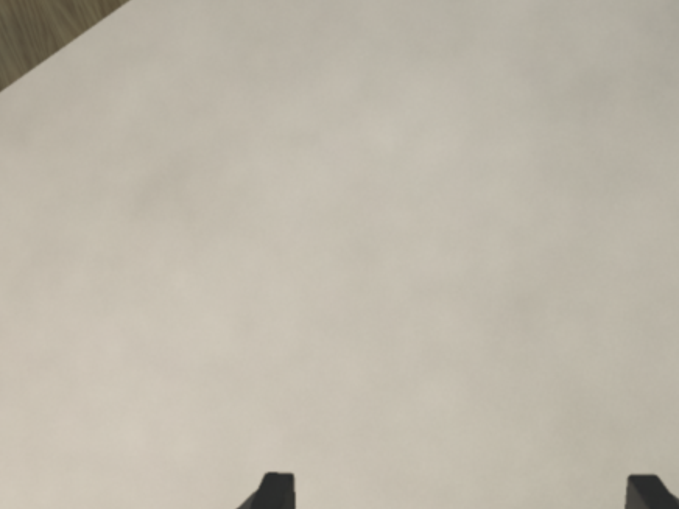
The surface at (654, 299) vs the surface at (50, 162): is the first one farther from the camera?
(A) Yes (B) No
B
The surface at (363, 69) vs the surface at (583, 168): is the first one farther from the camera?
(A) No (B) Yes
B
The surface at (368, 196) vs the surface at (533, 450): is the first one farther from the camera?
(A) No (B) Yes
B
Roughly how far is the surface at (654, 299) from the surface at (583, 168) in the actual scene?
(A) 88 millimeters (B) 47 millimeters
B
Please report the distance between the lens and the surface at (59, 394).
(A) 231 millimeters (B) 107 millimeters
A
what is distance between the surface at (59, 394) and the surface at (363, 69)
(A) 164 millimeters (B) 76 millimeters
A
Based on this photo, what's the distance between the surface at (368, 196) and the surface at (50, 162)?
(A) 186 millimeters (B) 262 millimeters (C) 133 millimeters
C
